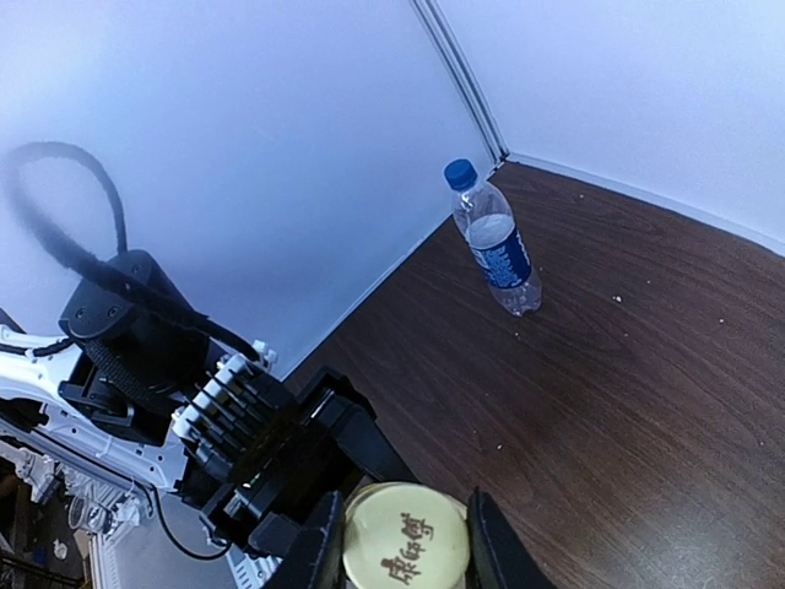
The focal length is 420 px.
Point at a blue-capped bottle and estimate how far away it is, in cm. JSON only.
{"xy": [483, 217], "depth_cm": 42.0}
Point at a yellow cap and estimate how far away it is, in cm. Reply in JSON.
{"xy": [407, 534], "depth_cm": 7.9}
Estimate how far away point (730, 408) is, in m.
0.328
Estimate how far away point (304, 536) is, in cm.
7.1
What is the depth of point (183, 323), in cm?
18.0
